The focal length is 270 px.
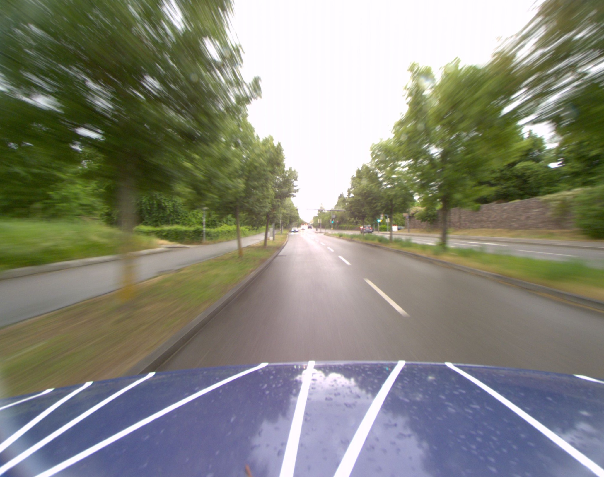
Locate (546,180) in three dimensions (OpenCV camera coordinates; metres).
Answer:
(23.73, -5.59, 24.68)

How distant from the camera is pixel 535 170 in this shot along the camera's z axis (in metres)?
25.2

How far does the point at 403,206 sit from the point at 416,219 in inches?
1105

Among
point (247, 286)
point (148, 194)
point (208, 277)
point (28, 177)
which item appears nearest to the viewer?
point (28, 177)

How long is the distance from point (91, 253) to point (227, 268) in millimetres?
5331

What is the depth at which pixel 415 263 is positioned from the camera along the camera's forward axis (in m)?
10.9

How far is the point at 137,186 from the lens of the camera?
5283mm

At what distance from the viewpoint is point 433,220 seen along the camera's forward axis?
128 feet

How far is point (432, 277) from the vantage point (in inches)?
455

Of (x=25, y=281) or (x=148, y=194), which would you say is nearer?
(x=148, y=194)

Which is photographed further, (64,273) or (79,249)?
(79,249)

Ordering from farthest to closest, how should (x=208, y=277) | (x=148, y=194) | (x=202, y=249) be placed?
(x=202, y=249) → (x=208, y=277) → (x=148, y=194)

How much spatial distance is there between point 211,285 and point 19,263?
577 cm

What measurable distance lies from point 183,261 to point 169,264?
42.0 inches

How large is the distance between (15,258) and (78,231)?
3564mm

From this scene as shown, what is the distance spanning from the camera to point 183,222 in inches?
1419

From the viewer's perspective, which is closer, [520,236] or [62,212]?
[62,212]

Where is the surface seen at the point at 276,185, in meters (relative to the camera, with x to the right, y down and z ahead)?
(-1.67, -3.64, 18.06)

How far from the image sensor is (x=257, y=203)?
1429cm

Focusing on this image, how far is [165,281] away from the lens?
7.97m

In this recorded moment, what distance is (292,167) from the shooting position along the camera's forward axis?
1871 cm

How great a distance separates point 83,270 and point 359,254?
11951 millimetres

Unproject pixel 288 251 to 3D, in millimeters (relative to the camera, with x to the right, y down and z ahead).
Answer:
(-816, 871, 17665)
